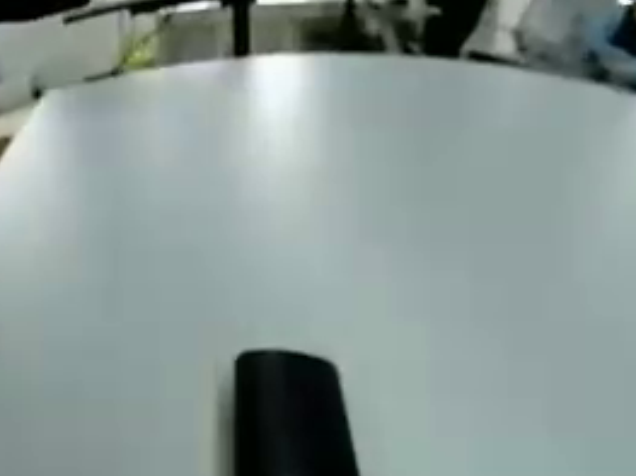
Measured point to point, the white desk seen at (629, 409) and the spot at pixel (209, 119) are 37.9 centimeters apart.
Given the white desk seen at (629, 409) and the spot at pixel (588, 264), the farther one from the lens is the spot at pixel (588, 264).
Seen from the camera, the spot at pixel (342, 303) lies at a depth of 21.4 centimeters.
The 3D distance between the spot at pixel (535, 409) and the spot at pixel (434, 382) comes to 3.9 centimeters.
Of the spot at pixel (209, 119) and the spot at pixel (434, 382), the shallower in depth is the spot at pixel (434, 382).
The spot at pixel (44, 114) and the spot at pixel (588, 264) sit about 53.1 centimeters from each other.
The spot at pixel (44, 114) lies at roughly 50.4 centimeters from the camera.
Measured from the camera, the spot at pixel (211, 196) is 29.8 centimeters away.
